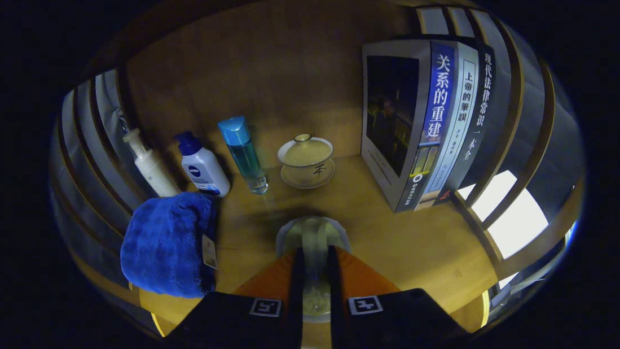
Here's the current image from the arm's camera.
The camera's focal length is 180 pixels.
* **pixel <390, 219> depth (from camera):** 0.229 meters
* **deeper of the dark blue cap at <189, 144> and the blue plush towel at <167, 244>:** the dark blue cap
* **the blue plush towel at <167, 244> to the dark blue cap at <189, 144> straight line:** 0.162 meters
* **estimated depth of the wooden countertop at <401, 238>:** 0.202 meters
* **pixel <438, 177> depth estimate:** 0.185 meters
